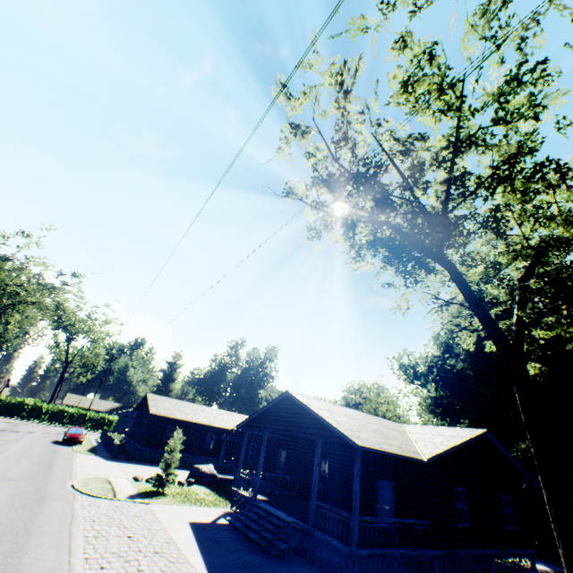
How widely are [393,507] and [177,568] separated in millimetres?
10851

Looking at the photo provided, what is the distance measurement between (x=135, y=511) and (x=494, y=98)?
20385 millimetres

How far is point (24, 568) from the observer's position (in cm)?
754

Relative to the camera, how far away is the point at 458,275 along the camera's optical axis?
10.5m

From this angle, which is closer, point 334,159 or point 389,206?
point 389,206

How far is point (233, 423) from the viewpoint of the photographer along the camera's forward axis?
3834 centimetres

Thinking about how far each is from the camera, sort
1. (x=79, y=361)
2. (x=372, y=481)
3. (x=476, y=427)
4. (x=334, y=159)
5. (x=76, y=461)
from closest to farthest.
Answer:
(x=334, y=159)
(x=372, y=481)
(x=76, y=461)
(x=476, y=427)
(x=79, y=361)

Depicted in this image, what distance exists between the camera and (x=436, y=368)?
106ft

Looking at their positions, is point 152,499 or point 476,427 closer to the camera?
point 152,499

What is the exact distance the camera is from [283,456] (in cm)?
3097

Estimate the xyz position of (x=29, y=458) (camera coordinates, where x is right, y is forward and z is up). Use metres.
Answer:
(-18.34, 20.48, -12.32)

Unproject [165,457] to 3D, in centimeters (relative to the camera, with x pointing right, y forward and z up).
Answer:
(-810, 1914, -1139)

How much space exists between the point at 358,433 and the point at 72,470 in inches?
774

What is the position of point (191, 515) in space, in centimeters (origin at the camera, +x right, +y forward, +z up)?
(-495, 1486, -1186)

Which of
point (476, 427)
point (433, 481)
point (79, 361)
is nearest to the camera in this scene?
point (433, 481)

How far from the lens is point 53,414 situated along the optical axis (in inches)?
2053

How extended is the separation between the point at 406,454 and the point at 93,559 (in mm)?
11858

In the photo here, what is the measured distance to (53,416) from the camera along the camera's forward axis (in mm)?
51625

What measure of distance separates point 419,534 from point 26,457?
2579cm

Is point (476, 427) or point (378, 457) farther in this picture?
point (476, 427)

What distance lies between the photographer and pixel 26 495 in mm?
12984

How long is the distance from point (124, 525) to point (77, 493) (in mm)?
5193

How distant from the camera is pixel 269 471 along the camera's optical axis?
77.8ft
